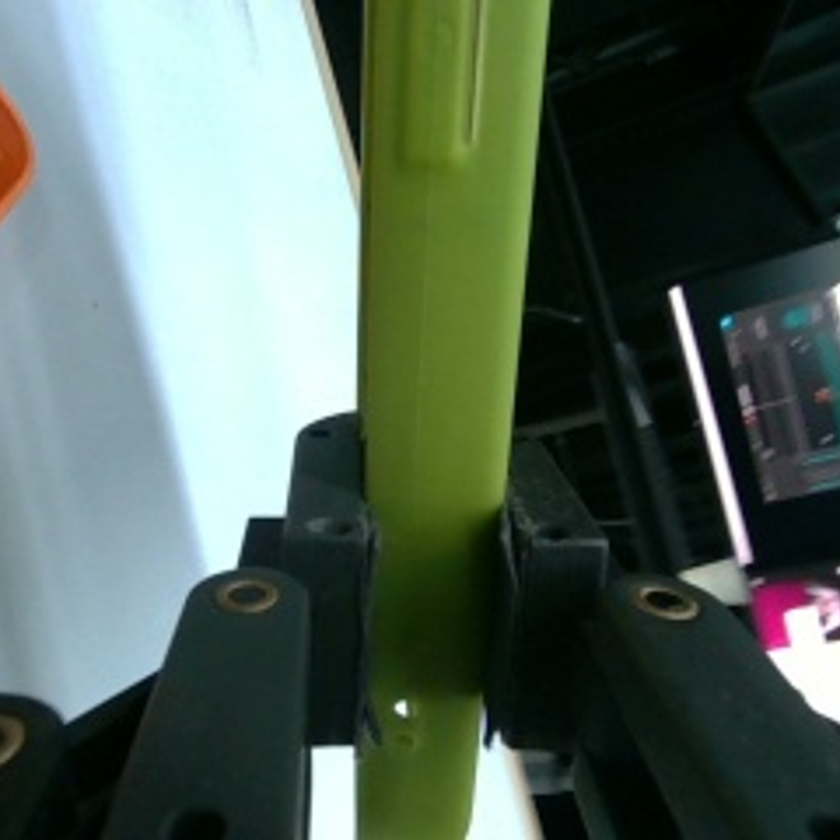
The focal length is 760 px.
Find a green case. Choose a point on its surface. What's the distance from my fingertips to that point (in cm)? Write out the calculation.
Where the fingertips would meet: at (395, 464), depth: about 11.2 cm
Green case: at (453, 96), depth: about 6.8 cm
Forward = object depth - fingertip depth = 6.8 - 11.2 = -4.4 cm
Right of the fingertips: about 0.2 cm
Down from the fingertips: about -3.6 cm
Total distance = sqrt(forward^2 + right^2 + down^2) = sqrt((-4.4)^2 + 0.2^2 + (-3.6)^2) = 5.7 cm
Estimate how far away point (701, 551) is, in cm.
151.1
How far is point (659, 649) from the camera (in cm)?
6.2
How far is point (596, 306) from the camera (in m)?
1.08
